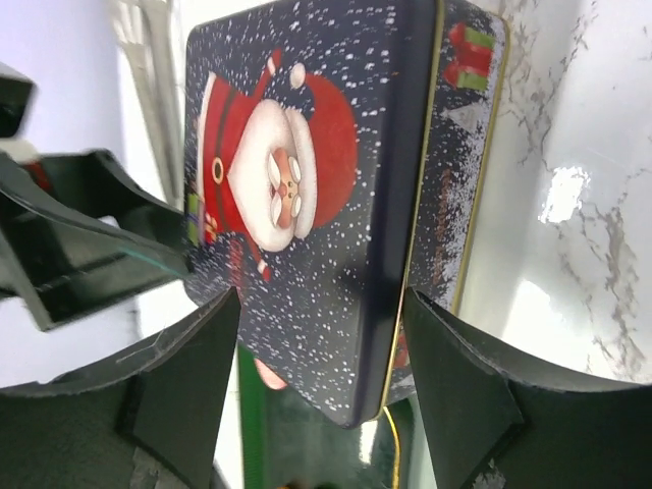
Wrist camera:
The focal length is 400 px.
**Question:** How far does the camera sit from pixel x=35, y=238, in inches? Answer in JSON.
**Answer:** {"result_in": 8.4}

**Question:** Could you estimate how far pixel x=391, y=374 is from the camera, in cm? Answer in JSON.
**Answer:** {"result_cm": 15.0}

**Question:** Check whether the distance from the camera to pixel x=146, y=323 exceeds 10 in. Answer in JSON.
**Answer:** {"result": true}

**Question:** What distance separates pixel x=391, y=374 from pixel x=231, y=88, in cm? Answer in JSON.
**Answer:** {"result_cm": 14.4}

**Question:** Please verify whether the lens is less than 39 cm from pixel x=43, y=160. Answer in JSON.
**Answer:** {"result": true}

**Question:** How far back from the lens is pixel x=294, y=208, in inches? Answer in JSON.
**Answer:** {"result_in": 6.1}

